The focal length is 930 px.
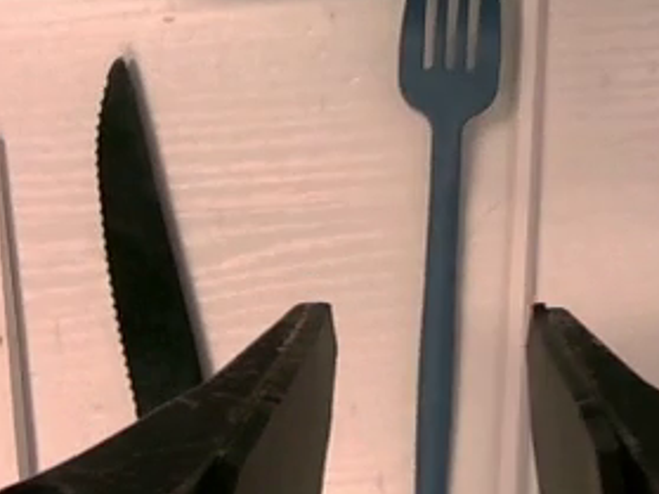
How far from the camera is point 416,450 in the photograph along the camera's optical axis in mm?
232

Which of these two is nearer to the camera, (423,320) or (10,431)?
(423,320)

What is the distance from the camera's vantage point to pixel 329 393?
0.493 ft

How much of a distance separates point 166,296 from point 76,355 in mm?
30

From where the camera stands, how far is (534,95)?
0.698 feet

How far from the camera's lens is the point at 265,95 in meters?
0.226

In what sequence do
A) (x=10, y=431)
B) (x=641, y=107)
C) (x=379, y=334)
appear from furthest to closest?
(x=10, y=431) → (x=379, y=334) → (x=641, y=107)

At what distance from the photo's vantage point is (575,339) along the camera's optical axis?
0.399 feet

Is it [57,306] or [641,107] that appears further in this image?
[57,306]

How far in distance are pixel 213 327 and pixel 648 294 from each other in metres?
0.107

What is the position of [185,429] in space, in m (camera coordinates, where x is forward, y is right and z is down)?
(0.096, -0.014, 0.018)

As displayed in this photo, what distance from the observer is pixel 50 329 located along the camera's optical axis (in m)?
0.247

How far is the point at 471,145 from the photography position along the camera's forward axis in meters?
0.219

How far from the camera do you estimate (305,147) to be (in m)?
0.226

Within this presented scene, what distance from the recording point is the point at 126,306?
239mm

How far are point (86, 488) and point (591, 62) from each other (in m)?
0.165

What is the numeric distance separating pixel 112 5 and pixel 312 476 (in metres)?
0.145

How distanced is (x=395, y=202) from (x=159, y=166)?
2.33 inches

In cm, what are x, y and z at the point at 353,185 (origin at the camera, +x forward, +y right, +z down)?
(22.5, 0.6, -1.5)

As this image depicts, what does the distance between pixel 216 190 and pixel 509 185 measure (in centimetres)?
7.1

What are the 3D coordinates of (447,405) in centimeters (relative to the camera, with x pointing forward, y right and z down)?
(22.8, 2.9, 3.8)

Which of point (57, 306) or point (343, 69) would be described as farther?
point (57, 306)

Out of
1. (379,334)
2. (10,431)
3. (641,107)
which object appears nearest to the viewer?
(641,107)
